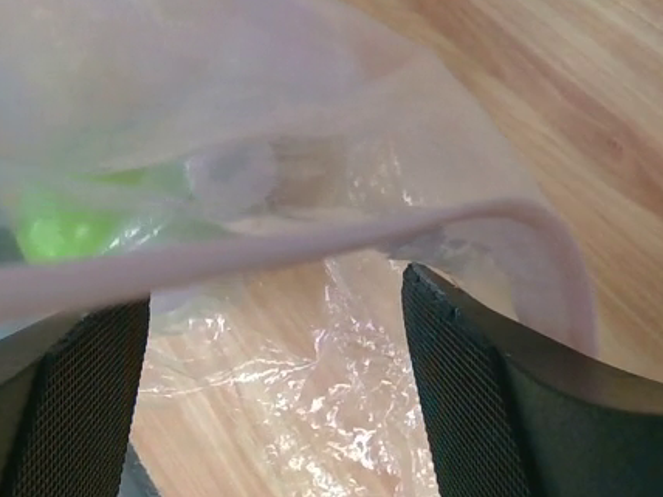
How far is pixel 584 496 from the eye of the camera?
0.219 feet

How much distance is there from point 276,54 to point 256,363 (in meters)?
0.130

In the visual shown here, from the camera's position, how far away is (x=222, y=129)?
237 millimetres

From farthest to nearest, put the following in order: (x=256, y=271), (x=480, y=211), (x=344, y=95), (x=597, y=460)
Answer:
1. (x=256, y=271)
2. (x=344, y=95)
3. (x=480, y=211)
4. (x=597, y=460)

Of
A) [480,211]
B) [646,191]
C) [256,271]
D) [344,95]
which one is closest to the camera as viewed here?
[646,191]

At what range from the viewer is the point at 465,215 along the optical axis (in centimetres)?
19.9

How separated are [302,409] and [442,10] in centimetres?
16.3

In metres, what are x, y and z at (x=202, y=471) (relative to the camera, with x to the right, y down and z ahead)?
(-0.062, 0.106, 0.289)

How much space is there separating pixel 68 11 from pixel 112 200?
100 mm

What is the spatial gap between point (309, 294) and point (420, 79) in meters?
0.094

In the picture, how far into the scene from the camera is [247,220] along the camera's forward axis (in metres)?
0.241

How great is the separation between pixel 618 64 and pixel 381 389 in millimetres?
135

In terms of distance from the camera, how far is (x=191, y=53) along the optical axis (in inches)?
9.77

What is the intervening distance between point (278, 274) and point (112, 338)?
138 millimetres

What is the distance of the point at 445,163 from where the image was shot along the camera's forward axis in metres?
0.204

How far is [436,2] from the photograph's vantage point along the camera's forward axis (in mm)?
201

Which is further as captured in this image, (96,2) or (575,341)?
(96,2)

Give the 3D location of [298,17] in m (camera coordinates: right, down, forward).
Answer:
(-0.013, -0.090, 0.229)

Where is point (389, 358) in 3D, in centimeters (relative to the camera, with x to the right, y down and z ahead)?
(2.1, 4.0, 22.7)

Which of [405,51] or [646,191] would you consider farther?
[405,51]

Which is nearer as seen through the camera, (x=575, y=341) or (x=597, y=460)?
(x=597, y=460)

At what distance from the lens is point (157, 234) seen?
0.254 m

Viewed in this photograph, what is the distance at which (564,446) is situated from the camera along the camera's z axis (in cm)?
7.1
